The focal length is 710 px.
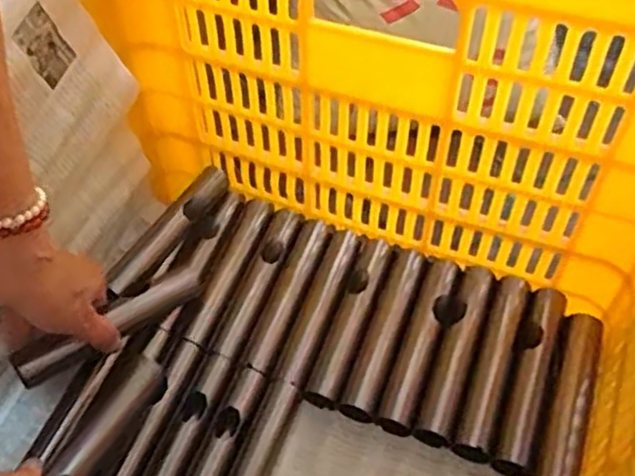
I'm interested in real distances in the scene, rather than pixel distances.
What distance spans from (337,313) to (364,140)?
13.1cm

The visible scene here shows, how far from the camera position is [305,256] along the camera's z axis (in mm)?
559

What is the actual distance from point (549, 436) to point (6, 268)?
0.346 metres

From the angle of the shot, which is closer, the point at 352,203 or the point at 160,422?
the point at 160,422

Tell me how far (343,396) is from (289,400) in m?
0.038

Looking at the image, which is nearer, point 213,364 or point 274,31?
point 274,31

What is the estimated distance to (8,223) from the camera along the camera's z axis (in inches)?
14.28

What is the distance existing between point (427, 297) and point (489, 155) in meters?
0.125

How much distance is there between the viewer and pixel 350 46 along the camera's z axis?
1.438ft

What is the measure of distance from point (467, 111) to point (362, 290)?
168mm

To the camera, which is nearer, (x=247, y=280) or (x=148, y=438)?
(x=148, y=438)

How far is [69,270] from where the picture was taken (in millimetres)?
424

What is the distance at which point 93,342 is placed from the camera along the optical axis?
0.458 metres

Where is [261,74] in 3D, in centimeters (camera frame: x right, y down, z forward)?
(-3.9, -11.3, 48.6)

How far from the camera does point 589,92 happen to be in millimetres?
401

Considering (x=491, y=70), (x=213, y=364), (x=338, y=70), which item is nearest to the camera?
(x=491, y=70)

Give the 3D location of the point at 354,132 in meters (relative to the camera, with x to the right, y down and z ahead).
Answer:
(0.025, -0.073, 0.492)

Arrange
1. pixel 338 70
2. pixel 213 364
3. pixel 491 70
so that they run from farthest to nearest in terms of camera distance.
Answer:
pixel 213 364 > pixel 338 70 > pixel 491 70

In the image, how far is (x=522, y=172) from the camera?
46.3cm

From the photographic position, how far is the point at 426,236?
551 millimetres

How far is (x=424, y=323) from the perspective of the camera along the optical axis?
20.49 inches

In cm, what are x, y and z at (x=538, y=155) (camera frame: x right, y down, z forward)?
(13.6, -5.1, 44.4)

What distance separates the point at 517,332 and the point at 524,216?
8.5 centimetres
